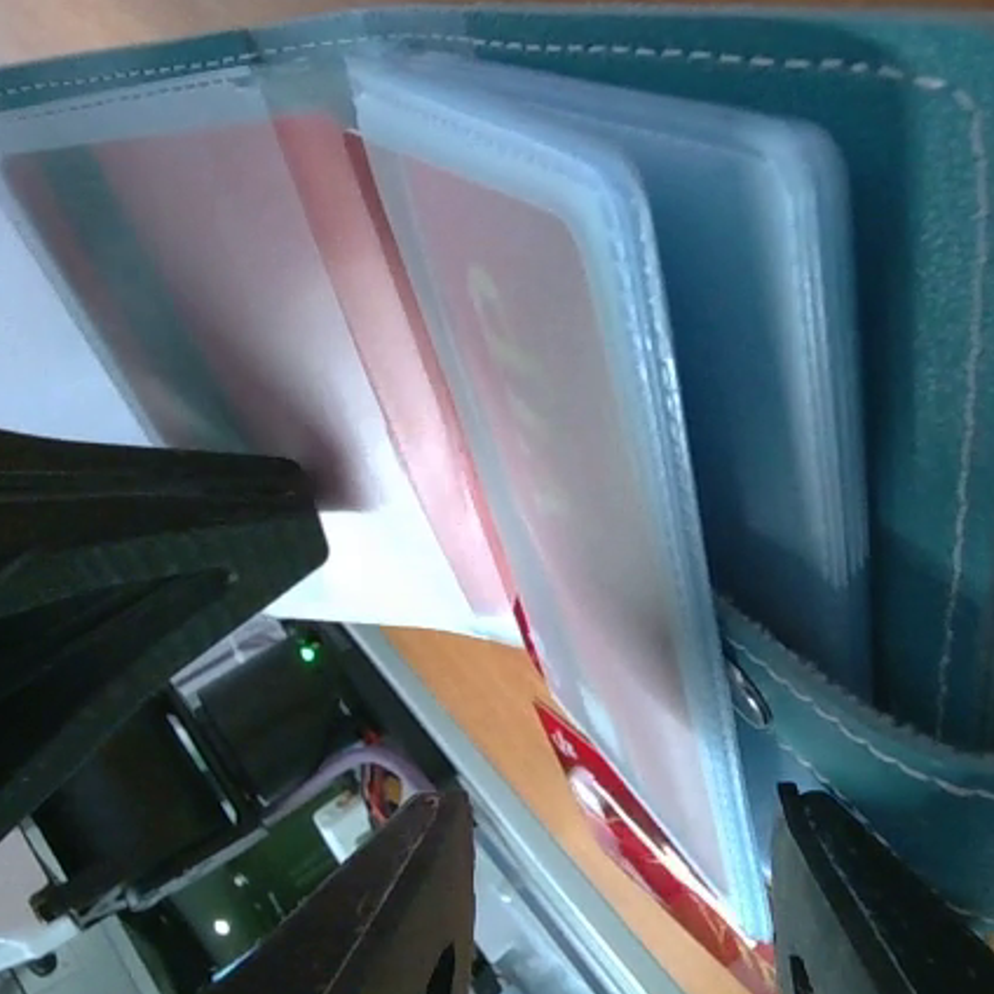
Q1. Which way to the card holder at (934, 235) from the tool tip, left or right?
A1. right

